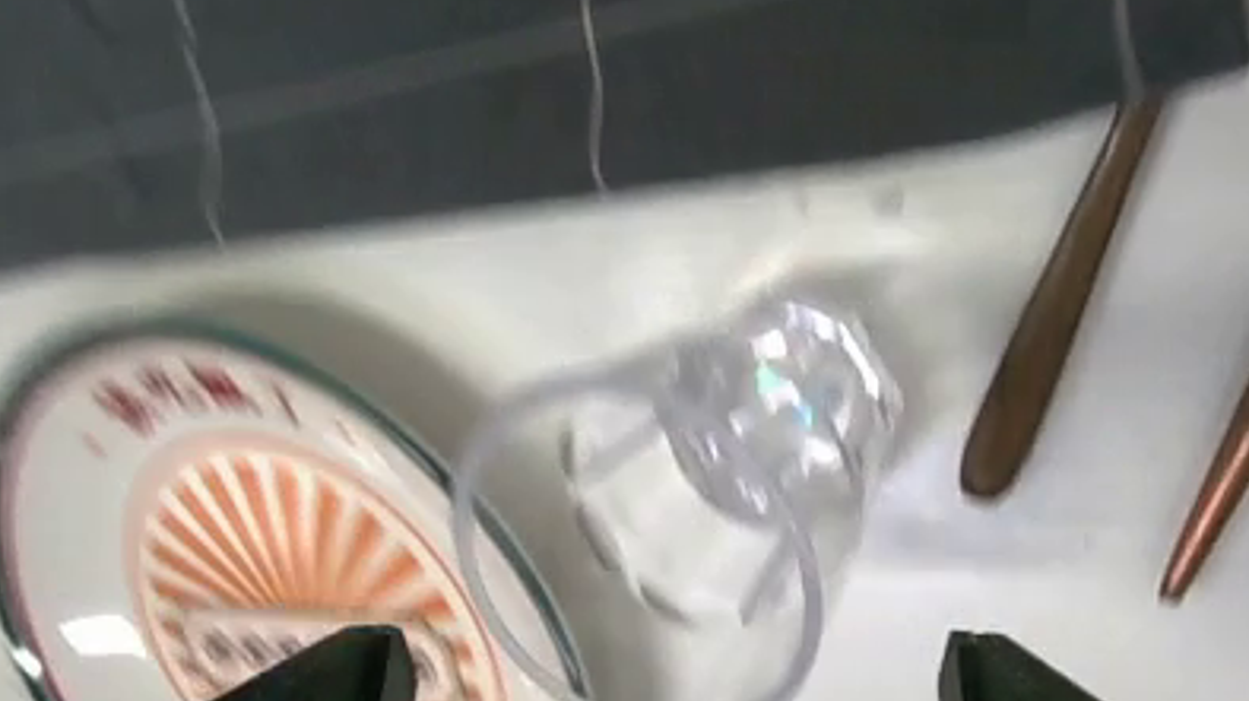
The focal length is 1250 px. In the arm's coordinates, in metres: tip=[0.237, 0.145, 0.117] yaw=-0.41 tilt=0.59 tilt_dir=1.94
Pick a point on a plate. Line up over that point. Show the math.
Plate: pixel (201, 505)
Spot straight below the gripper: (928, 373)
Gap right in the picture: about -0.190 m
Gap up in the picture: about -0.064 m
Picture right, in the arm's axes = (cos(yaw), sin(yaw)) = (cos(-0.41), sin(-0.41)) = (0.917, -0.399)
Picture up, in the arm's axes = (-sin(yaw), cos(yaw)) = (0.399, 0.917)
Move = gap right * picture right + gap up * picture up = -0.190 * (0.917, -0.399) + (-0.064) * (0.399, 0.917) = (-0.200, 0.017) m
Goal = tip + move = (0.237, 0.145) + (-0.200, 0.017) = (0.037, 0.162) m
Length of the move = sqrt((-0.200)^2 + 0.017^2) = 0.201 m
Lined up before the move (within 0.02 m)? 0.201 >= 0.02, so no
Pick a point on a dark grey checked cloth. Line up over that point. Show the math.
Dark grey checked cloth: pixel (26, 1)
Spot straight below the gripper: (928, 373)
Gap right in the picture: about -0.213 m
Gap up in the picture: about 0.060 m
Picture right, in the arm's axes = (cos(yaw), sin(yaw)) = (cos(-0.41), sin(-0.41)) = (0.917, -0.399)
Picture up, in the arm's axes = (-sin(yaw), cos(yaw)) = (0.399, 0.917)
Move = gap right * picture right + gap up * picture up = -0.213 * (0.917, -0.399) + 0.060 * (0.399, 0.917) = (-0.171, 0.140) m
Goal = tip + move = (0.237, 0.145) + (-0.171, 0.140) = (0.066, 0.285) m
Length of the move = sqrt((-0.171)^2 + 0.140^2) = 0.221 m
Lined up before the move (within 0.02 m)? 0.221 >= 0.02, so no
